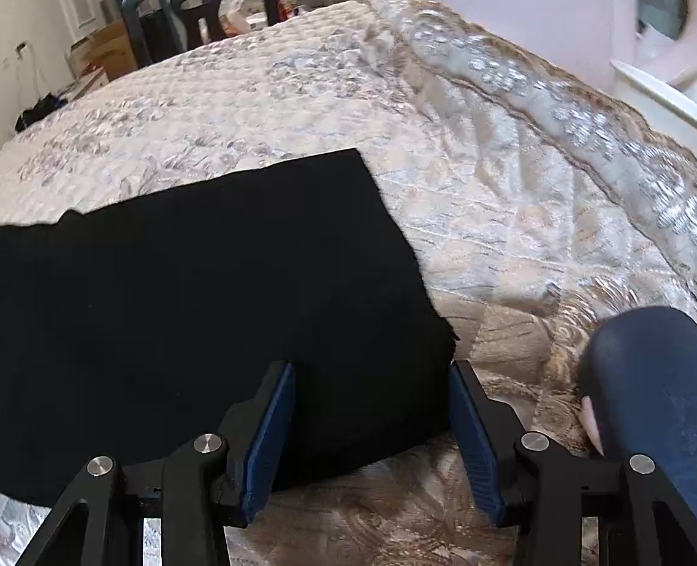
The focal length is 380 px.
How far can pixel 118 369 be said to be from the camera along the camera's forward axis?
0.134 metres

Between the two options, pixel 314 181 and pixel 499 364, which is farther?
pixel 314 181

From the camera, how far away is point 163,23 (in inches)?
109.85

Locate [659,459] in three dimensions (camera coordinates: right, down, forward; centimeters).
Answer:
(8.7, 5.1, 7.1)

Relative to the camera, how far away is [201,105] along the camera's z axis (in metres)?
0.309

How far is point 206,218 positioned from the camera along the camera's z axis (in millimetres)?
183

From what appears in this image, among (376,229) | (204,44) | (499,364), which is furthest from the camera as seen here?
(204,44)

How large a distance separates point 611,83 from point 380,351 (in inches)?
6.00

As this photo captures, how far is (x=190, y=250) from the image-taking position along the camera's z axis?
170 mm

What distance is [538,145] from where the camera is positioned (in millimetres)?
158

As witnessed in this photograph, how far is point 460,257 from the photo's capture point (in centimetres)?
15.8

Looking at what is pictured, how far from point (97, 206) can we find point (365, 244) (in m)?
0.208

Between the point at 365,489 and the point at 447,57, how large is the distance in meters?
0.208

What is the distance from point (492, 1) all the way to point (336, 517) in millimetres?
245

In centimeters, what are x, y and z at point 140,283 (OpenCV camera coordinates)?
(-9.9, 0.1, 16.1)

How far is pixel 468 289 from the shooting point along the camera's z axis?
0.483ft

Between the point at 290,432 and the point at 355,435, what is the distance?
0.068 feet

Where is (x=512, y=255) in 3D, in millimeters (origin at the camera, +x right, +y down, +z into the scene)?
(71, -12, 154)

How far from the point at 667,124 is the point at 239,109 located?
0.298m

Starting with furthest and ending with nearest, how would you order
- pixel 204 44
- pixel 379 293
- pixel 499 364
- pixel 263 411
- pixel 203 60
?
pixel 204 44
pixel 203 60
pixel 379 293
pixel 499 364
pixel 263 411

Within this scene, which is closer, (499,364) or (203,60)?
(499,364)

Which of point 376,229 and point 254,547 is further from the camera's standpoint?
point 376,229

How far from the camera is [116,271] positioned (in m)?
0.168
